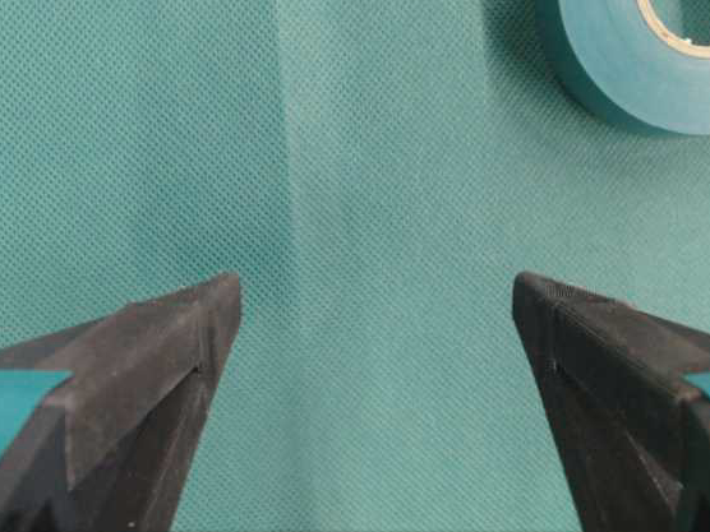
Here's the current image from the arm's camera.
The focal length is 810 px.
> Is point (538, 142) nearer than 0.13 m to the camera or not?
no
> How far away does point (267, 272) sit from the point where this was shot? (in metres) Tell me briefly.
It's roughly 0.20 m from the lens.
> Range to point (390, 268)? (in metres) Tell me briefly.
Approximately 0.21 m.
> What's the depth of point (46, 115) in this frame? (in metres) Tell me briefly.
I'd estimate 0.19 m.
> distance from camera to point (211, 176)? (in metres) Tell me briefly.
I'd say 0.20 m.
